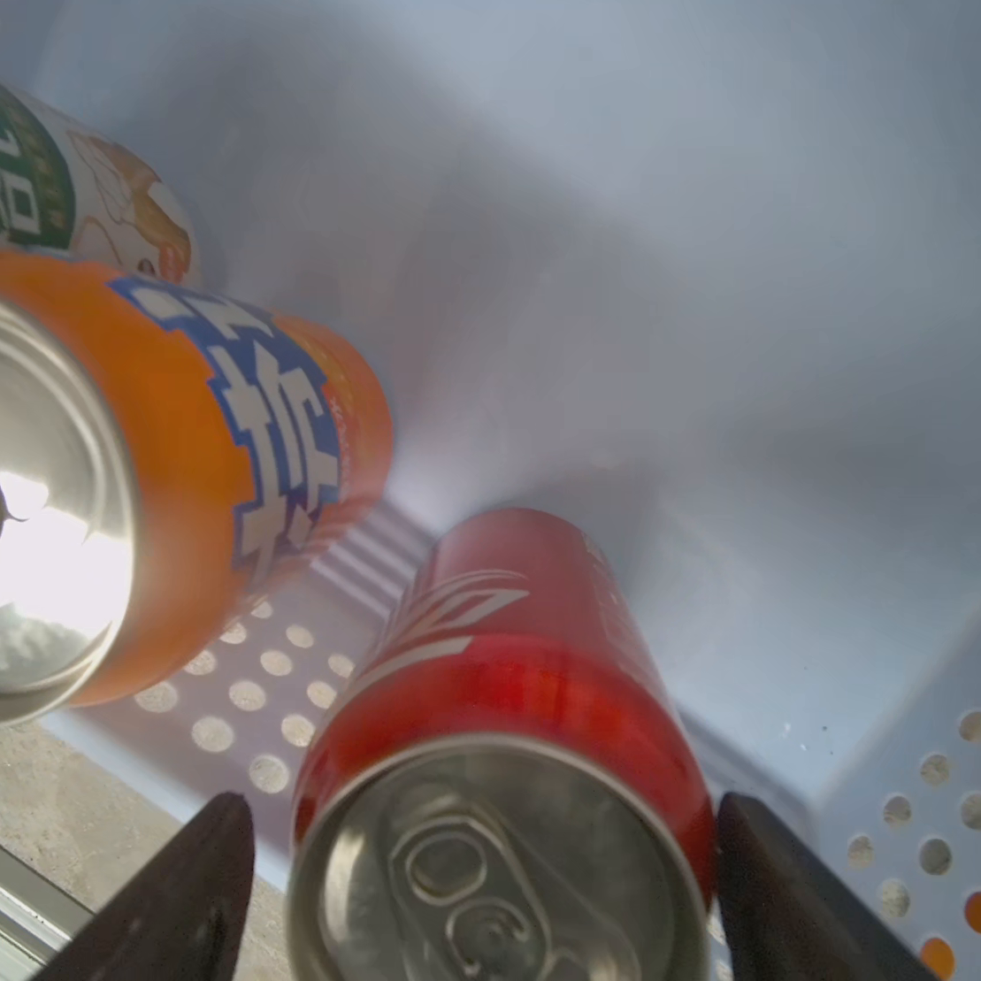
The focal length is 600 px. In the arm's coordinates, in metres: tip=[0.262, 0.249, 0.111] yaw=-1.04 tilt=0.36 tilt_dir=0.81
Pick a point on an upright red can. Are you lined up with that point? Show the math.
Upright red can: pixel (514, 682)
Spot straight below the gripper: (485, 824)
Error right in the picture ≈ 0.005 m
Error up in the picture ≈ 0.027 m
Picture right, in the arm's axes = (cos(yaw), sin(yaw)) = (cos(-1.04), sin(-1.04)) = (0.506, -0.862)
Picture up, in the arm's axes = (-sin(yaw), cos(yaw)) = (0.862, 0.506)
Move = error right × picture right + error up × picture up = 0.005 × (0.506, -0.862) + 0.027 × (0.862, 0.506) = (0.026, 0.009) m
Goal = tip + move = (0.262, 0.249) + (0.026, 0.009) = (0.288, 0.258) m
Length of the move = √(0.026² + 0.009²) = 0.028 m
Lined up (within 0.02 m)? 0.028 ≥ 0.02, so no
